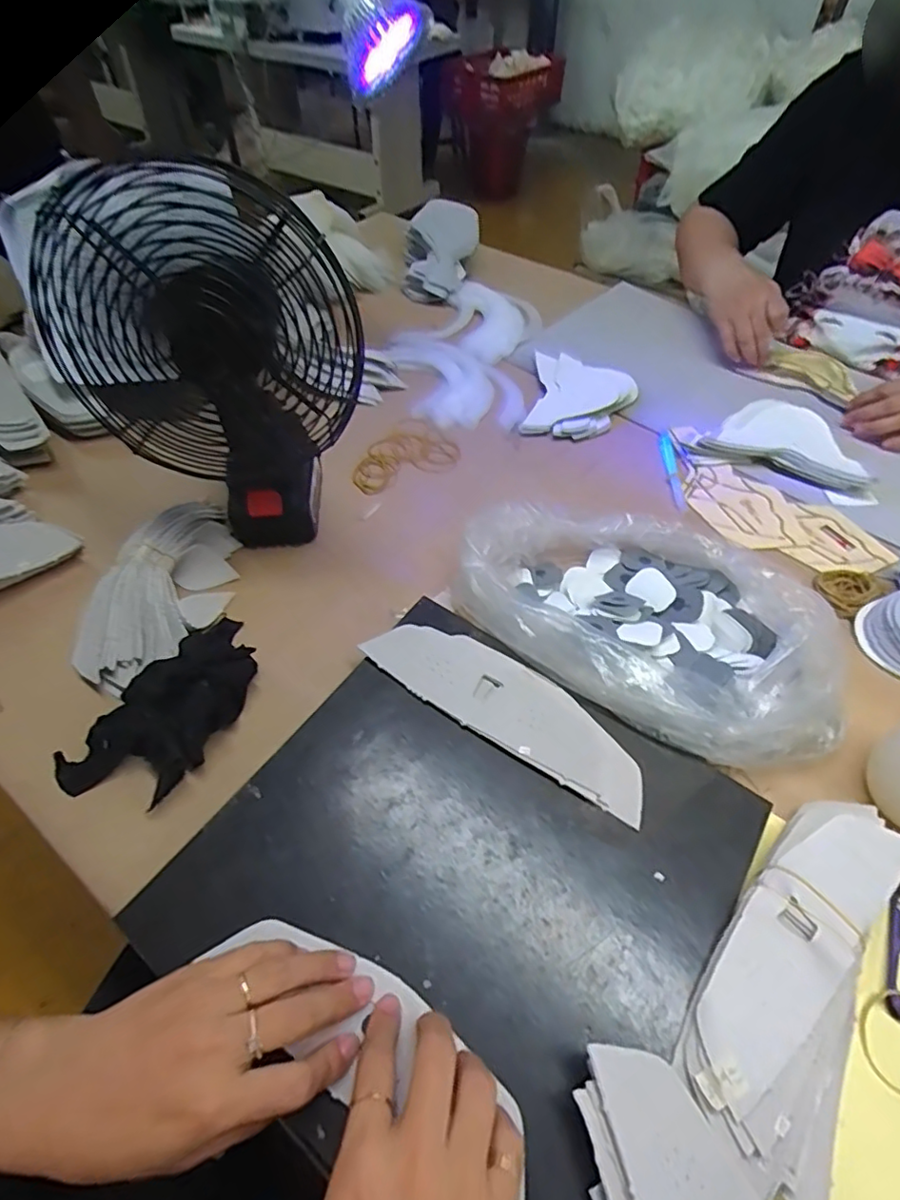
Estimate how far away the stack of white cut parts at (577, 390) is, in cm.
71.1
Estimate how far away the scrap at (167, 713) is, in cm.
42.9
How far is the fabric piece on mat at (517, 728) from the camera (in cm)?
43.4
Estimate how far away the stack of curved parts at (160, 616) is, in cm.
50.0
